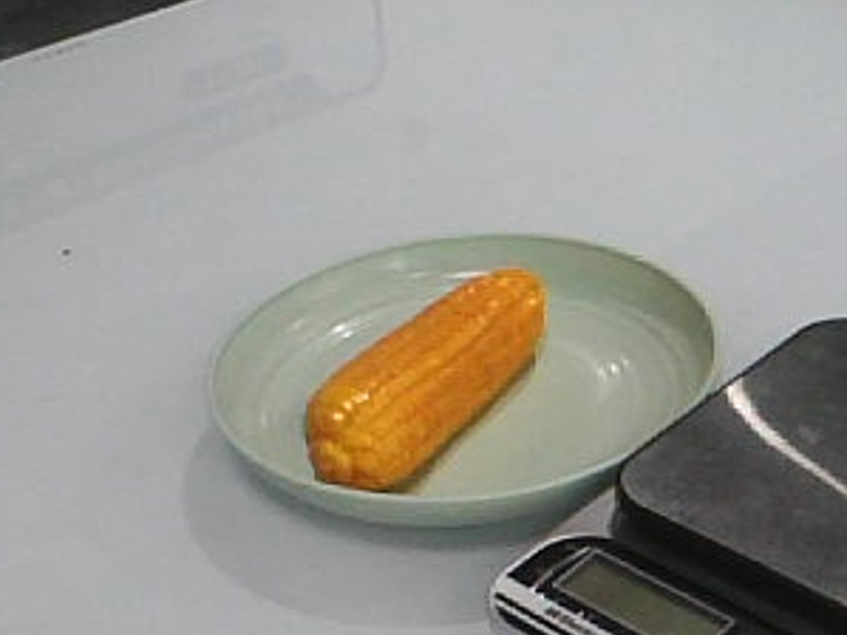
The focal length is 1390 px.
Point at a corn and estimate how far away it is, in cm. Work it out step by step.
Location: (412, 392)
Edge pixels: (389, 335), (469, 424)
Size in the image = √((469 − 389)² + (424 − 335)²) = 120 px
True size ≈ 4.4 cm
Depth = focal length × true size / size in the image = 1390 × 4.4 / 120 = 51.0 cm
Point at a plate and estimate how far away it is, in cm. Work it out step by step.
Location: (624, 358)
Edge pixels: (214, 408), (715, 353)
Size in the image = √((715 − 214)² + (408 − 353)²) = 504 px
True size ≈ 19.3 cm
Depth = focal length × true size / size in the image = 1390 × 19.3 / 504 = 53.2 cm
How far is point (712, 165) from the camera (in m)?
0.746
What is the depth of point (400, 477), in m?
0.497
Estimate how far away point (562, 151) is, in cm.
77.6
